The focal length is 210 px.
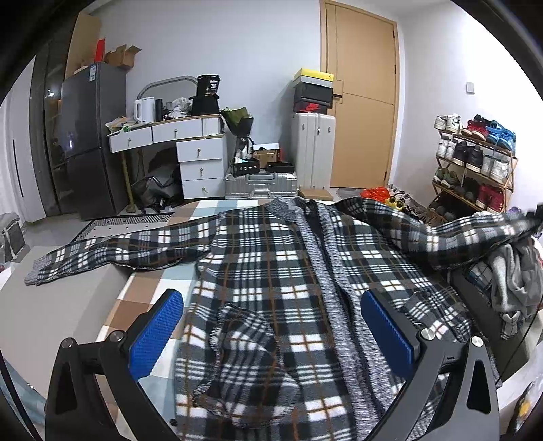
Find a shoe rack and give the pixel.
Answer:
(475, 162)

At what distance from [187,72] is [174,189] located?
0.917 metres

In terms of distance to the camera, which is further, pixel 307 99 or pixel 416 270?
pixel 307 99

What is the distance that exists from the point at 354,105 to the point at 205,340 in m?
1.789

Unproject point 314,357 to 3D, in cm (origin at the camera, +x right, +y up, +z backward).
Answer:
(4.5, -13.4, -19.0)

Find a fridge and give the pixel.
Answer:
(92, 135)

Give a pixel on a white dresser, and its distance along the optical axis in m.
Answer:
(190, 149), 1.105 m

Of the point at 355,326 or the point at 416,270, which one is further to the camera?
the point at 416,270

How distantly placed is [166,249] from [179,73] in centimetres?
153.6

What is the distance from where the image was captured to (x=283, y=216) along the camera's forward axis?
450 millimetres

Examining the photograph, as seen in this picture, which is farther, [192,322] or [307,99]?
[307,99]

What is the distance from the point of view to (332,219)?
395mm

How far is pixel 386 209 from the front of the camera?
14.45 inches

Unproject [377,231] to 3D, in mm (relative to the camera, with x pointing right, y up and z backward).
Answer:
(212, 1, -383)

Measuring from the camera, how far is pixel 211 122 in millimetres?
1081

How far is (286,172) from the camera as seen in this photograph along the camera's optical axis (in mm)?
1077

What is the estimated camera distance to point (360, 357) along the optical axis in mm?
180

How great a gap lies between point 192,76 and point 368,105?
4.587 ft

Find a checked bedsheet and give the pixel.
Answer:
[142,295]

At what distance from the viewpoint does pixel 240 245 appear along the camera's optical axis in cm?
36.8

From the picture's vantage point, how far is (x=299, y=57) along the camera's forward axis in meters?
1.156
